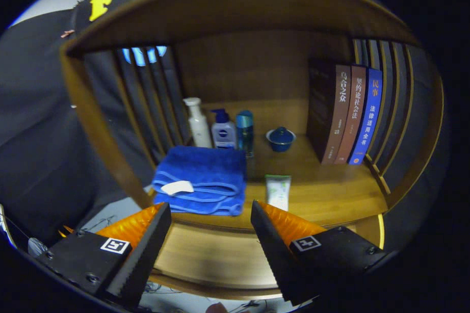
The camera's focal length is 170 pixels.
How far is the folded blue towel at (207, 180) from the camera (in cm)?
31.8
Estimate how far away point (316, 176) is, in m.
0.319
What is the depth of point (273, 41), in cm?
34.5
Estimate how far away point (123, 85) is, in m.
0.271
